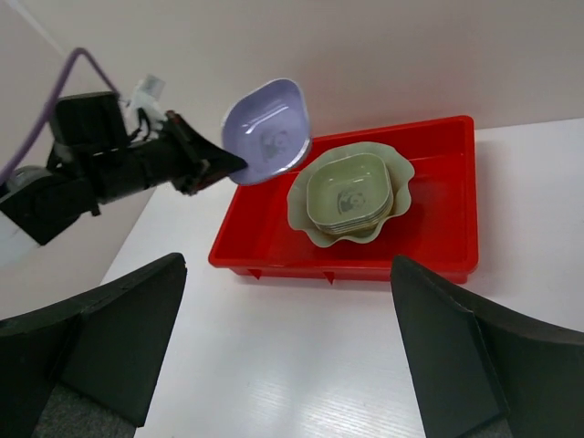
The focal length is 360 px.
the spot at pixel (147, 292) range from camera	4.5 in
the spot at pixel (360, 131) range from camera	26.6 in
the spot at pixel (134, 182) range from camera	16.2 in
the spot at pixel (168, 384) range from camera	23.9 in
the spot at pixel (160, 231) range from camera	34.5 in
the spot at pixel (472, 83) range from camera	23.2 in
